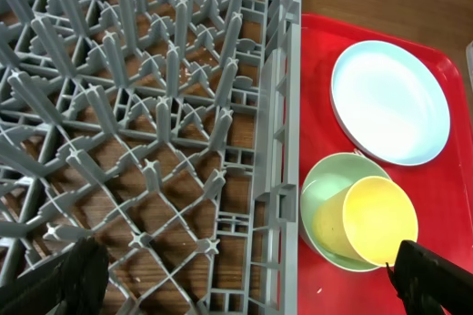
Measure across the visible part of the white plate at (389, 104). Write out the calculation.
Real size: about 18.2 cm
Edge pixels: (341, 55), (438, 153)
Size in the image = sqrt((438 - 341)^2 + (153 - 55)^2) = 138 px
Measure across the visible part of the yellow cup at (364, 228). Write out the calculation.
Real size: about 8.7 cm
Edge pixels: (330, 252), (409, 199)
Size in the image = sqrt((409 - 330)^2 + (252 - 199)^2) = 95 px
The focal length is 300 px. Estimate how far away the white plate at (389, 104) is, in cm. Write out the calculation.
Distance = focal length * real size / size in the image = 300 * 18.2 / 138 = 39.6 cm
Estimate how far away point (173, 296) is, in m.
0.27
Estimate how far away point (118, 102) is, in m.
0.30
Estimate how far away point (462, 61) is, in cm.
49.0
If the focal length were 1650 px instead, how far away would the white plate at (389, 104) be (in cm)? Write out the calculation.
Distance = focal length * real size / size in the image = 1650 * 18.2 / 138 = 217.6 cm
